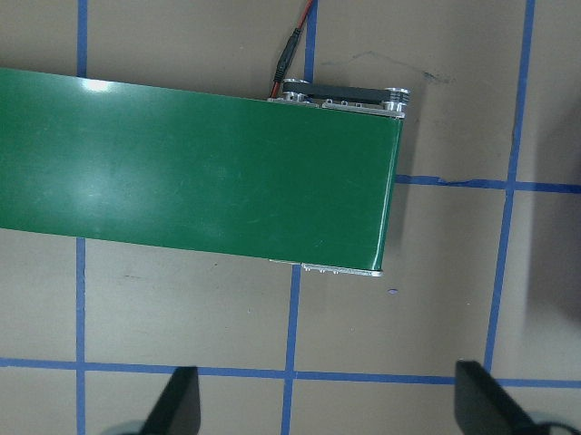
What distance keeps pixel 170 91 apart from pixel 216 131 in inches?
2.20

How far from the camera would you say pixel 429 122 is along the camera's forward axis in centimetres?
46.5

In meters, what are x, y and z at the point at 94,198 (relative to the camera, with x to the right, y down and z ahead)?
(-0.191, -0.015, 0.399)

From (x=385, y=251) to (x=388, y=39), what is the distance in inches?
9.20

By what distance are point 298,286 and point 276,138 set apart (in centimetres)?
18.1

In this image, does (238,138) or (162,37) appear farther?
(162,37)

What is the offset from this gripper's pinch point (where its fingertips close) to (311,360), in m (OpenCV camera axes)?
(0.008, 0.113, 0.337)

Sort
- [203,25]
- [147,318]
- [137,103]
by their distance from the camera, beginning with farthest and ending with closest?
[147,318] > [203,25] > [137,103]

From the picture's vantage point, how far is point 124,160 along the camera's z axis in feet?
1.297

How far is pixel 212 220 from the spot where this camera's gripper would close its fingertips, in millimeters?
264

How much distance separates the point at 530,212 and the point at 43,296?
0.567 m

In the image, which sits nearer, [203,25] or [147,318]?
[203,25]

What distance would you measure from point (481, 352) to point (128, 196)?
437mm

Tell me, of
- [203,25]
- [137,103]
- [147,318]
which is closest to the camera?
[137,103]

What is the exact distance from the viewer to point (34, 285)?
0.475 m

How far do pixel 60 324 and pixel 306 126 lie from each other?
362 mm

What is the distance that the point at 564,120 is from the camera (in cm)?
46.9

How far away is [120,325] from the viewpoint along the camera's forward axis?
484 millimetres

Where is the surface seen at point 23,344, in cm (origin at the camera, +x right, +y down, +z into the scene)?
(-31.7, 15.1, 48.4)

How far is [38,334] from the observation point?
1.584ft

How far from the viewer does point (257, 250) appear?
0.404m

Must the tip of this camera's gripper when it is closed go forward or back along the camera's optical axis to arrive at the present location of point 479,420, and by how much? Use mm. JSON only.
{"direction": "back", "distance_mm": 33}

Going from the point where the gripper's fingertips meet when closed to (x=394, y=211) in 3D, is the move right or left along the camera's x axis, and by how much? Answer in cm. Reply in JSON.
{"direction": "right", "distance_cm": 10.1}

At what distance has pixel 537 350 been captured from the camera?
0.505 metres

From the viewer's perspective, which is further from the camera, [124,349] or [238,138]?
[124,349]

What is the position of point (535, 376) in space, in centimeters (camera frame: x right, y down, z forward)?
(29.2, 19.8, 51.0)

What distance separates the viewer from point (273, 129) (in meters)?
0.393
